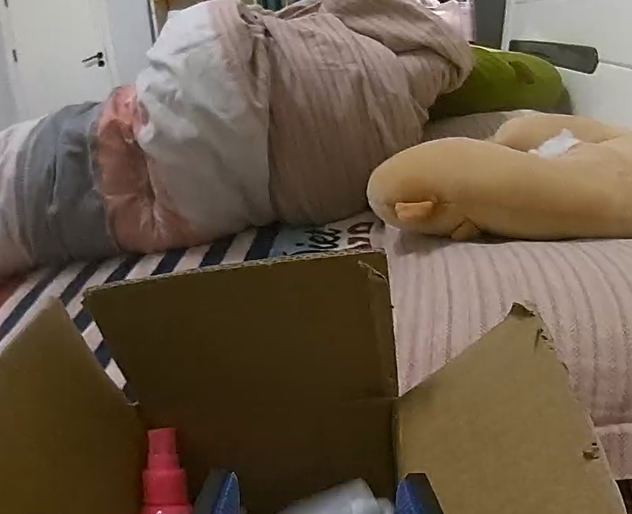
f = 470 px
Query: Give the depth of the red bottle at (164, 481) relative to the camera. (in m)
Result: around 0.198 m
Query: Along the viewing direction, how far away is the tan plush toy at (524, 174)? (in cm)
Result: around 38.8 cm
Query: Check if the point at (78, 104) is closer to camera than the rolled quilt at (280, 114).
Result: no
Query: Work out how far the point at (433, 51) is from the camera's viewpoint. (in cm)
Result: around 60.3 cm
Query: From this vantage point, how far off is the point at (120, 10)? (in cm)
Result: around 268.0 cm
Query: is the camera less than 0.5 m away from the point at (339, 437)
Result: yes
